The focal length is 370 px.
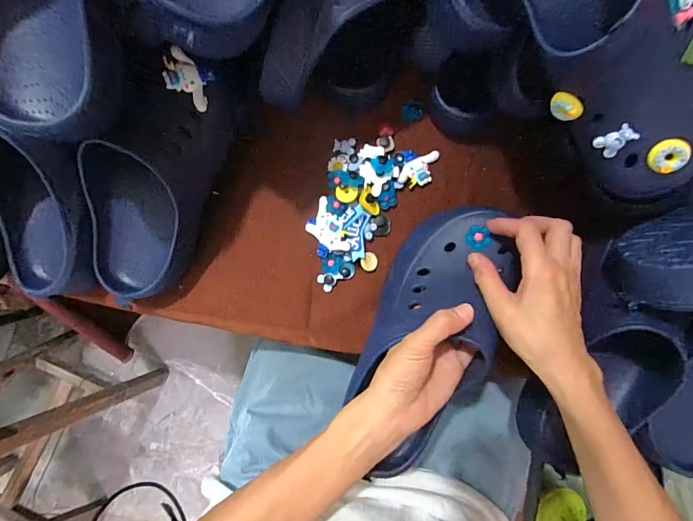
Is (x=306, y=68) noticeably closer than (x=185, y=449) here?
Yes

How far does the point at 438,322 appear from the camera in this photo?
29.2cm

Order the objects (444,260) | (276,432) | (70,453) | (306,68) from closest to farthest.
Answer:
1. (306,68)
2. (444,260)
3. (276,432)
4. (70,453)

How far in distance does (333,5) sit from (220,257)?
27.3 cm

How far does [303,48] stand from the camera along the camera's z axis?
0.32 metres

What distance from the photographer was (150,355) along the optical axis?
3.374 ft

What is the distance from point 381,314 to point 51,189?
32.7cm

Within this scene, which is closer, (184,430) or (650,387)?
(650,387)

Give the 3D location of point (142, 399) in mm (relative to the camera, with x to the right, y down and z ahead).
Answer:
(-572, 389, 1047)

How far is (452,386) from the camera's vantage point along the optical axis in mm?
328

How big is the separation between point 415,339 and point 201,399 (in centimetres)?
95.1

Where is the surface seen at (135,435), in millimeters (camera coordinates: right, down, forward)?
(-585, 485, 1031)

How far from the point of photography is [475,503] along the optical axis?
43.4cm

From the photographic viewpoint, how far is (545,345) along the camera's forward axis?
28.8 cm

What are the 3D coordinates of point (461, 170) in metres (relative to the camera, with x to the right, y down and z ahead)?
(0.136, -0.106, 0.438)

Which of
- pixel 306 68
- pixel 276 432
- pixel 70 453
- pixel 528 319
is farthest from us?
pixel 70 453

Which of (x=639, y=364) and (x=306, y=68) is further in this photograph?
(x=639, y=364)

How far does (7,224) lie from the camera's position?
37.3cm

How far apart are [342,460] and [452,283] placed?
0.593 feet

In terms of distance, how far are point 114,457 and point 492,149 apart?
1197mm

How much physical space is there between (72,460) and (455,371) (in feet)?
3.83

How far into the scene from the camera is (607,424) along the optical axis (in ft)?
0.93

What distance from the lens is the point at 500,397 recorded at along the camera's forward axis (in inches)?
18.90
